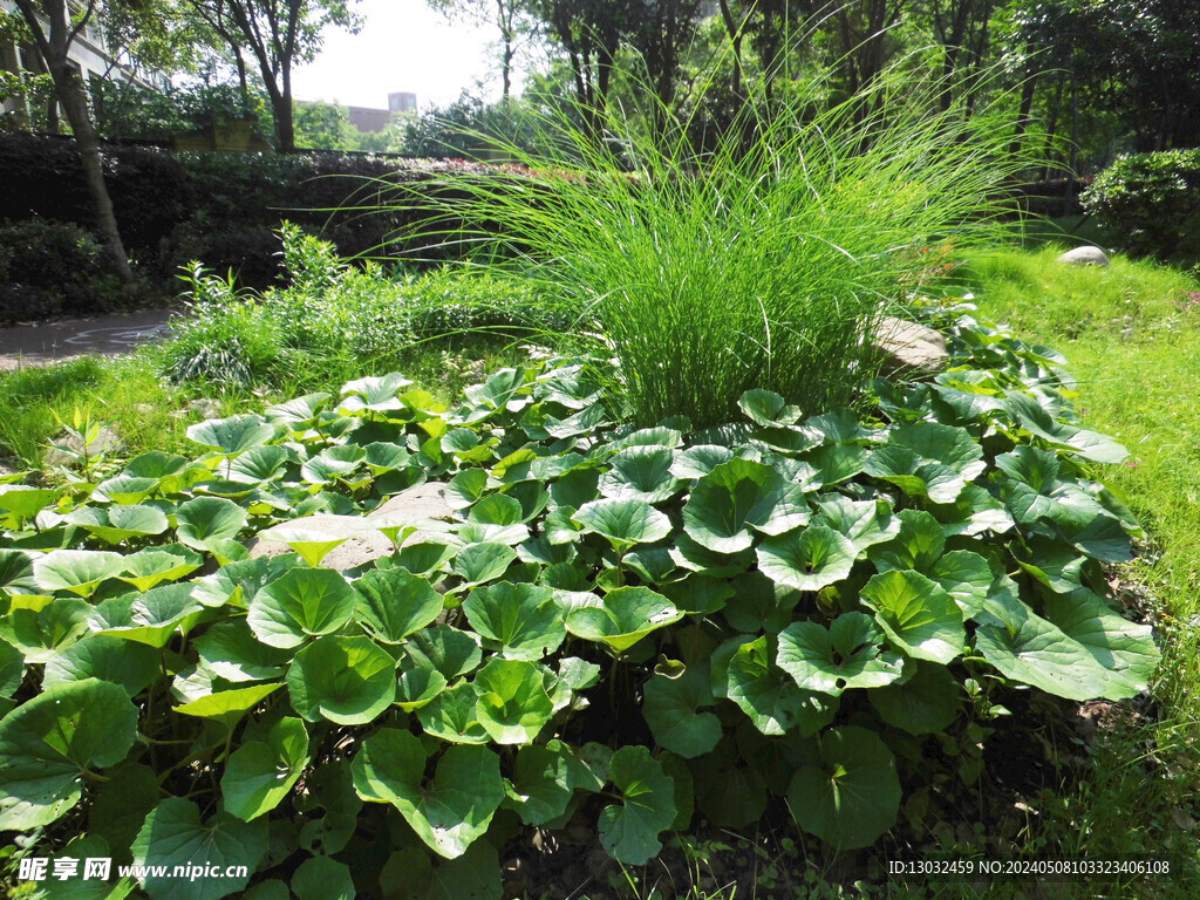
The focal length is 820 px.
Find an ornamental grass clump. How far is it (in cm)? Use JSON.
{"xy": [740, 237], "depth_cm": 153.2}
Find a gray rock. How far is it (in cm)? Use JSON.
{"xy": [366, 529], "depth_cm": 126.5}
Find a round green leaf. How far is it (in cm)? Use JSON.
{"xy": [1044, 654], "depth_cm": 107.2}
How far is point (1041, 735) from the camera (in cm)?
123.8
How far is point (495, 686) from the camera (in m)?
0.989
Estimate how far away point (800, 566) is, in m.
1.124
